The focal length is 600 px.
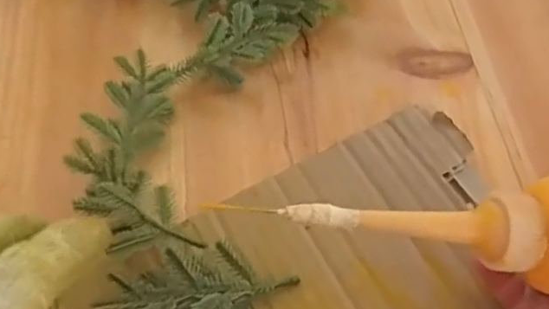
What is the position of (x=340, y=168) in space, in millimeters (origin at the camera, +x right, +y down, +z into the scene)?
(37, 8, 331)

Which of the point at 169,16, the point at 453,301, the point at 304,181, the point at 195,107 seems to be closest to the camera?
the point at 453,301

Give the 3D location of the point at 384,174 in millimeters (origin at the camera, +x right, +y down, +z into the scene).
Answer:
(60, 11, 328)

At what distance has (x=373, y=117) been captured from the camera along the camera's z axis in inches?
14.07

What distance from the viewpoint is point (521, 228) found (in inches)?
8.48

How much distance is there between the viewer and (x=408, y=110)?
0.348m

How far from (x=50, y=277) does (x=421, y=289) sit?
0.563 ft

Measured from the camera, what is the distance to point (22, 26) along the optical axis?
390 mm

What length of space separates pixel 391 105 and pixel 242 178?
102mm

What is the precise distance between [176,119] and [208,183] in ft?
0.155

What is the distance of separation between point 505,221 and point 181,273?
14.5cm

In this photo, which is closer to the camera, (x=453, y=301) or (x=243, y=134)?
(x=453, y=301)

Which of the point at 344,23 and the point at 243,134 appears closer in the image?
the point at 243,134

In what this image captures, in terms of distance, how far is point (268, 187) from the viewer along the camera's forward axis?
1.066ft

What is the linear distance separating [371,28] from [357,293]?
7.19 inches

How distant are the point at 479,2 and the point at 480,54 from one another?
49 millimetres

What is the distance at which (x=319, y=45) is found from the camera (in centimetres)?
38.5

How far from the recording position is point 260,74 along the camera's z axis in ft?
1.222

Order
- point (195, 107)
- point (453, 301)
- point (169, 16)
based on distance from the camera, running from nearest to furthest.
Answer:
point (453, 301)
point (195, 107)
point (169, 16)

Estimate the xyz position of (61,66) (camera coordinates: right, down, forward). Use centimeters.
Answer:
(-13.1, -5.5, 37.4)

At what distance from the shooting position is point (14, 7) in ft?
1.313

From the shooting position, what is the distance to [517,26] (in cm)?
39.8

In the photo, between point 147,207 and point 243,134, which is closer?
point 147,207
